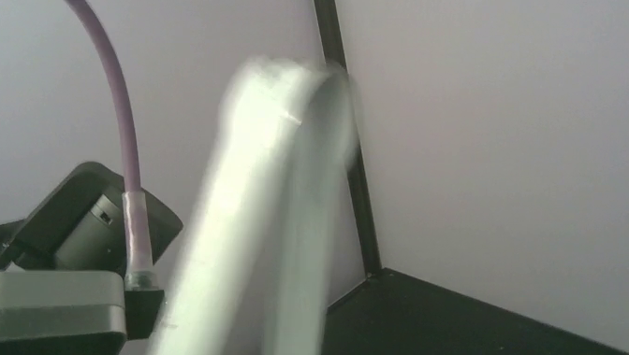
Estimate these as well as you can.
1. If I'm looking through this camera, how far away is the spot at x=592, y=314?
Roughly 61.1 centimeters from the viewpoint.
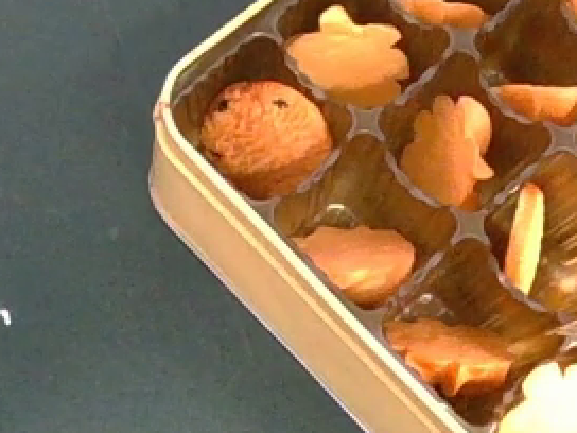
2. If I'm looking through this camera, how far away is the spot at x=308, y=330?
Roughly 26.9 centimeters from the viewpoint.
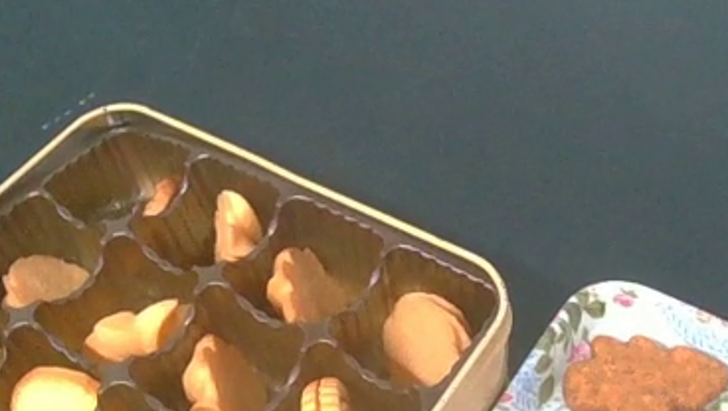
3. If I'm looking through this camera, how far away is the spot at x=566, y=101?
Roughly 39.2 centimeters from the viewpoint.
